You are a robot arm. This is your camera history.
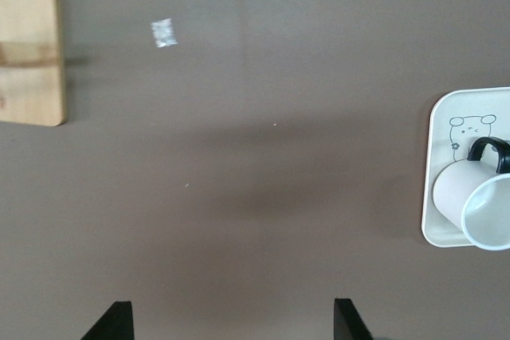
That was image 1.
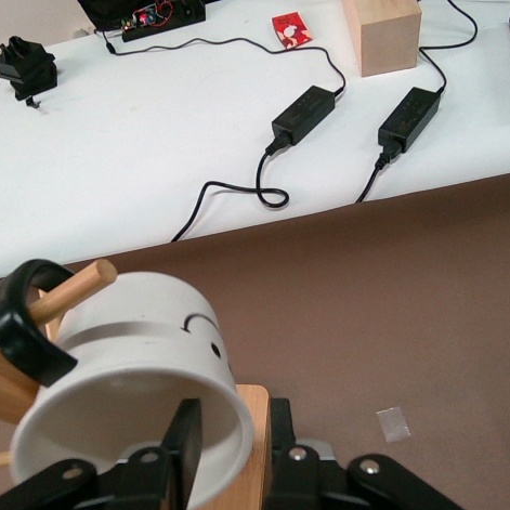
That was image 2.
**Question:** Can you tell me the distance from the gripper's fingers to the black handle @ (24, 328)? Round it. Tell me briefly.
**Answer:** My estimate: 8 centimeters.

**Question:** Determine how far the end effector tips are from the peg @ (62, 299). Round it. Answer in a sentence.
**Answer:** It's 8 centimeters.

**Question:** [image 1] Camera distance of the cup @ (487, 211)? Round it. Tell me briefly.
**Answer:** Close to 47 centimeters.

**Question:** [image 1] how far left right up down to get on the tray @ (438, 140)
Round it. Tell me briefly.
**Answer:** 25 centimeters right and 9 centimeters up.

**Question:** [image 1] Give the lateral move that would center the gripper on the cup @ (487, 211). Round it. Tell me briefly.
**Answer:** Estimate: 33 centimeters right.

